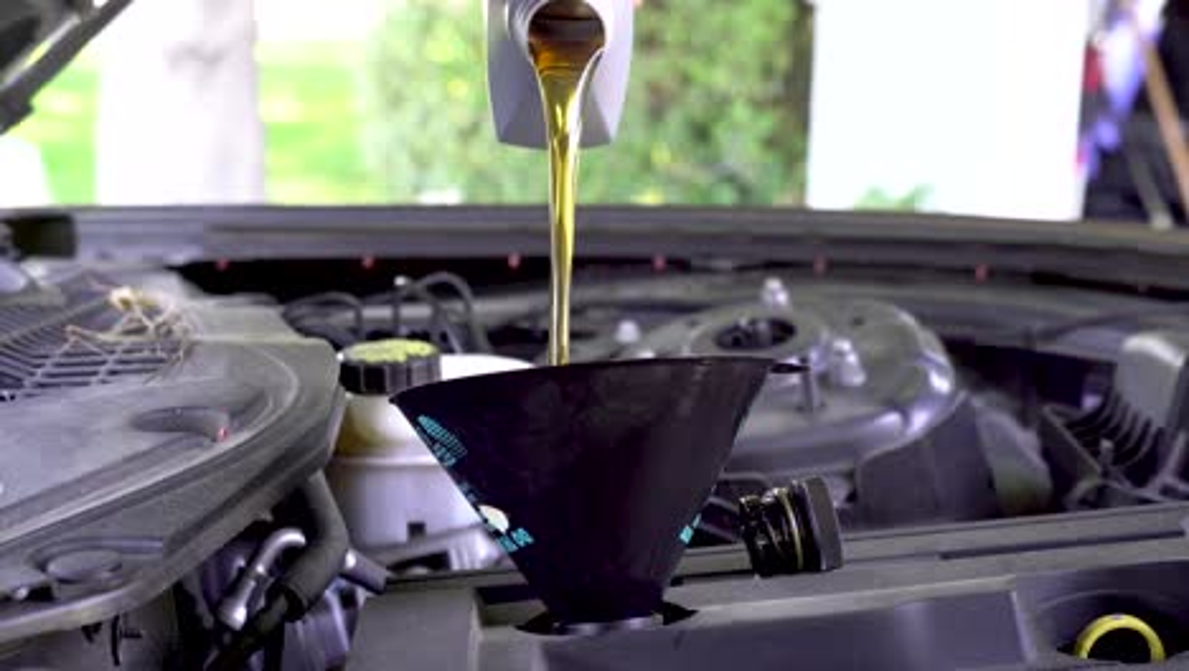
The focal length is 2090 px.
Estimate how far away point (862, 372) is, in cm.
115.3
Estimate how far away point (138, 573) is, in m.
0.76
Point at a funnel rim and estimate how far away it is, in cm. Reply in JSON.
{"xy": [595, 369], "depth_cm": 76.1}
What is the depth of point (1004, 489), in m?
1.19
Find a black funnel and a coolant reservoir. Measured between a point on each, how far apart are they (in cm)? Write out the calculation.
Black funnel: pixel (590, 468), depth ≈ 77.9 cm
Coolant reservoir: pixel (392, 446), depth ≈ 102.9 cm
Offset in the image plane ≈ 9.8 cm
Depth offset = 102.9 − 77.9 = 25.0 cm
Total distance = √(offset in the image plane² + depth offset²) = √(9.8² + 25.0²) = 26.9 cm
